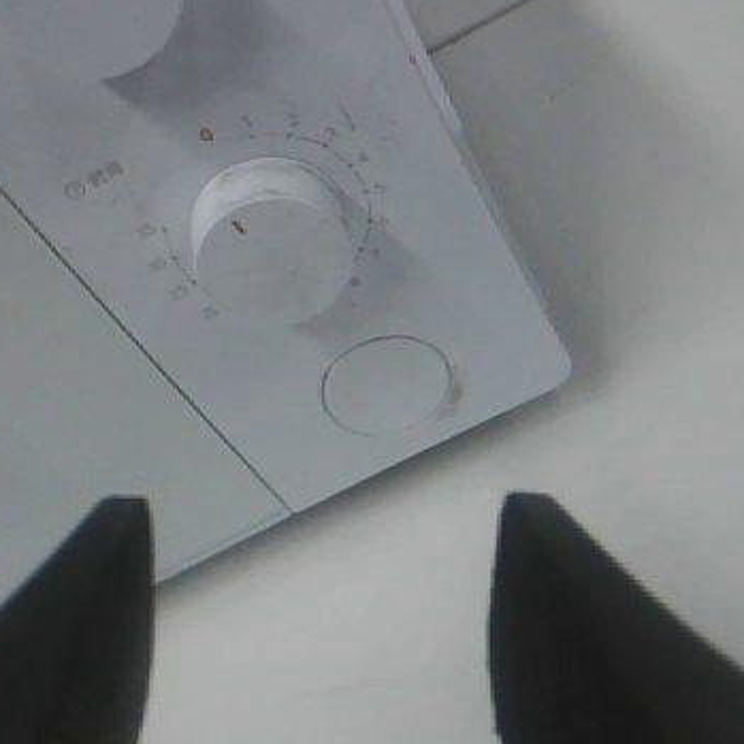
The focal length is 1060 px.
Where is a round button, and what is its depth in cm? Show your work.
Position in the image: (386, 386)
Edge pixels: (324, 406), (448, 365)
Size in the image = √((448 - 324)² + (406 - 365)²) = 131 px
Physical size ≈ 3.5 cm
Distance from the camera = focal length · physical size / size in the image = 1060 · 3.5 / 131 = 28.3 cm
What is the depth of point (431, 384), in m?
0.29
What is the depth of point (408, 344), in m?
0.28
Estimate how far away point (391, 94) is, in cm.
23.7
